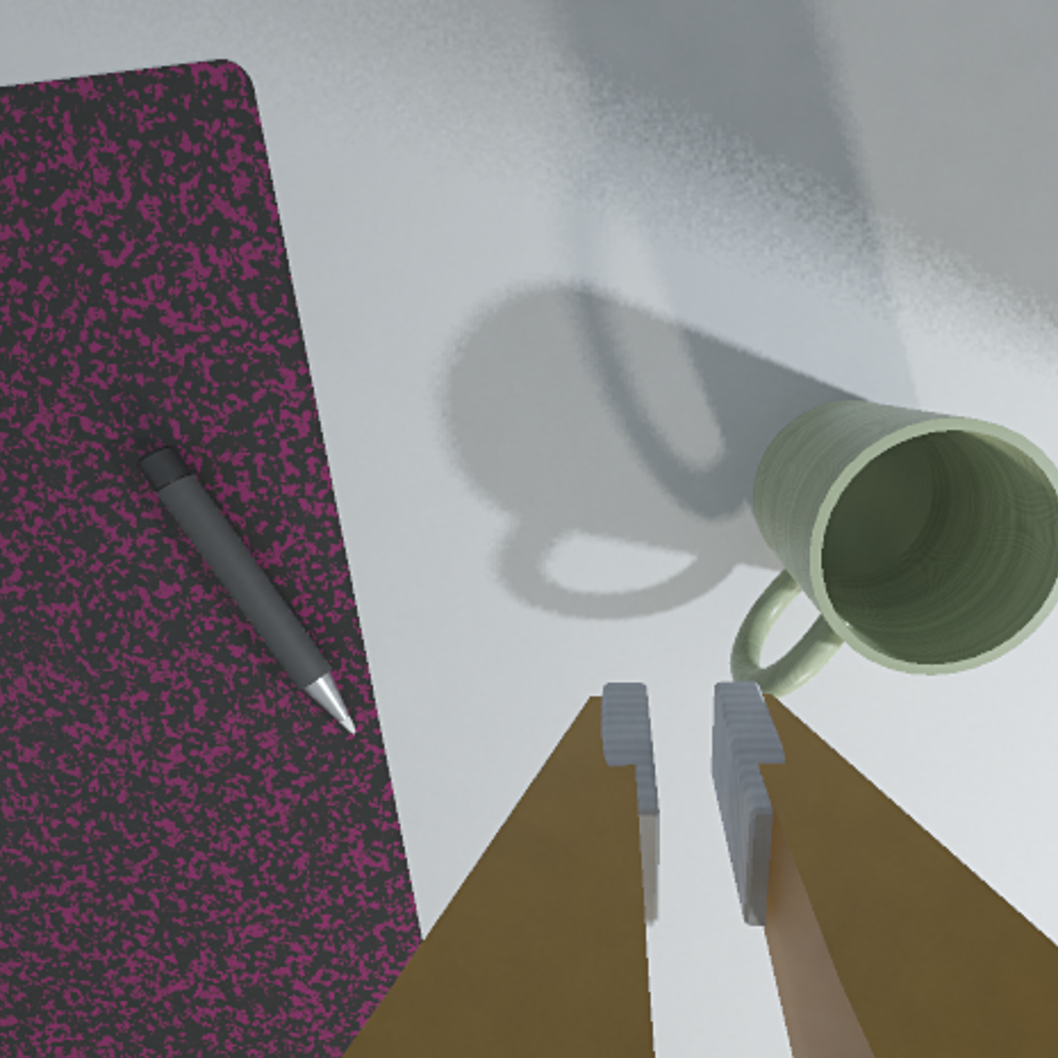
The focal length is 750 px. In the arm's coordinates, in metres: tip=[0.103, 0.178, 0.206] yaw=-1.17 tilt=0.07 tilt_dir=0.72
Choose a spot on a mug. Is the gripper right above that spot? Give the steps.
Mug: pixel (904, 542)
Going straight down, the gripper lands at: (647, 511)
Offset right in the image ~ 0.094 m
Offset up in the image ~ -0.011 m
Image right, in the arm's axes = (cos(yaw), sin(yaw)) = (cos(-1.17), sin(-1.17)) = (0.390, -0.921)
Image up, in the arm's axes = (-sin(yaw), cos(yaw)) = (0.921, 0.390)
Move = offset right * image right + offset up * image up = 0.094 * (0.390, -0.921) + (-0.011) * (0.921, 0.390) = (0.027, -0.091) m
Target = tip + move = (0.103, 0.178) + (0.027, -0.091) = (0.130, 0.087) m
Length of the move = sqrt(0.027**2 + (-0.091)**2) = 0.095 m
Lined up (within 0.02 m)? 0.095 >= 0.02, so no
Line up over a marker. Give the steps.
Marker: pixel (242, 576)
Going straight down, the gripper lands at: (647, 511)
Offset right in the image ~ -0.147 m
Offset up in the image ~ -0.022 m
Image right, in the arm's axes = (cos(yaw), sin(yaw)) = (cos(-1.17), sin(-1.17)) = (0.390, -0.921)
Image up, in the arm's axes = (-sin(yaw), cos(yaw)) = (0.921, 0.390)
Move = offset right * image right + offset up * image up = -0.147 * (0.390, -0.921) + (-0.022) * (0.921, 0.390) = (-0.078, 0.127) m
Target = tip + move = (0.103, 0.178) + (-0.078, 0.127) = (0.025, 0.305) m
Length of the move = sqrt((-0.078)**2 + 0.127**2) = 0.149 m
Already lined up (within 0.02 m)? 0.149 >= 0.02, so no
